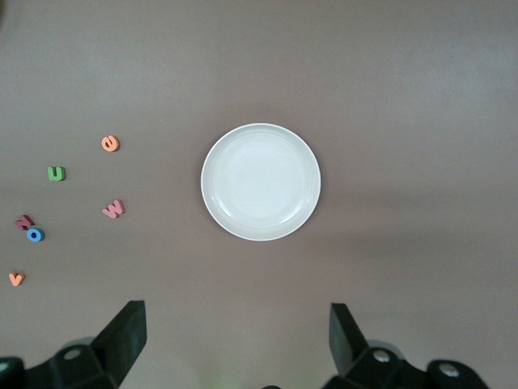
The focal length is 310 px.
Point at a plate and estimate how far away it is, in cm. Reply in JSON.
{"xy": [260, 172], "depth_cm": 53.4}
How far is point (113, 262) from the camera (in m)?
0.580
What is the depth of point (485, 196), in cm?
54.2
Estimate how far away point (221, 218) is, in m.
0.541
